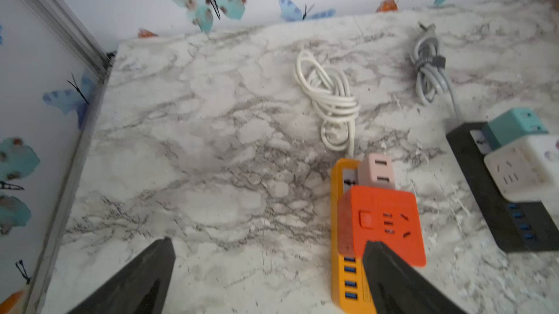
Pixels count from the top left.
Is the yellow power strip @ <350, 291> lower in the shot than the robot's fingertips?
yes

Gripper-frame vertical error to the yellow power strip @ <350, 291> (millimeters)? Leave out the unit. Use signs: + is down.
149

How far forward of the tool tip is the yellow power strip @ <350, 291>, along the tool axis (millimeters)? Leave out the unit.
61

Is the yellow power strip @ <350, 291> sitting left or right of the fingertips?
right

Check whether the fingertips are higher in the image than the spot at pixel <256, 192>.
no

